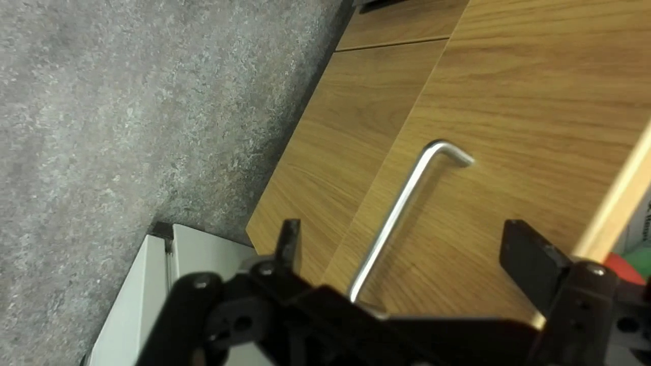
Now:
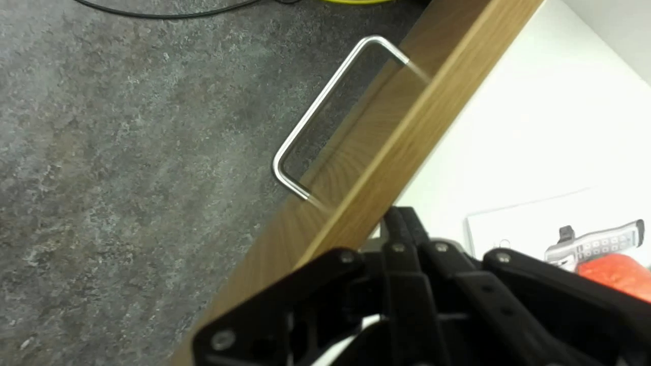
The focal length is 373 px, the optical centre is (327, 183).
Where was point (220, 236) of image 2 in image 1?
[71, 198]
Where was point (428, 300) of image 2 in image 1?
on the gripper
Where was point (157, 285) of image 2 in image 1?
[5, 270]
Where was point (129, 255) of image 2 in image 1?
out of view
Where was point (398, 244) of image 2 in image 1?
on the gripper
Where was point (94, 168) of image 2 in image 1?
out of view
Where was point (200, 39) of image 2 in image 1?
out of view
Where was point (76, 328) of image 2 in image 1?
out of view
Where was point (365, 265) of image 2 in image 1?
on the gripper
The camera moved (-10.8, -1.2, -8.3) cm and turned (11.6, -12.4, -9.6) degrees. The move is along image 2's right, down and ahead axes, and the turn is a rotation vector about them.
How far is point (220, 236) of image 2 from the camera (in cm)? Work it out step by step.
Same point in image 1: (71, 198)
Lens distortion: small
Without the rotation = (71, 198) rotated by (-11.6, 12.4, 9.6) degrees = (168, 236)
Shift in x = 168 - 220 = -52 px
Pixels from centre = 168 - 327 = -159 px
Depth = (focal length · move right - pixels from centre · move ahead) / shift = (373 · (-10.8) - (-159) · (-8.3)) / (-52) = (-4028.4 - 1319.7) / (-52) = -5348.1 / (-52) = 102.8 cm
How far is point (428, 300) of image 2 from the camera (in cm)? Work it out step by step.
Same point in image 1: it moves with the camera, so can't triangulate
Depth by eye ≈ 9.3 cm
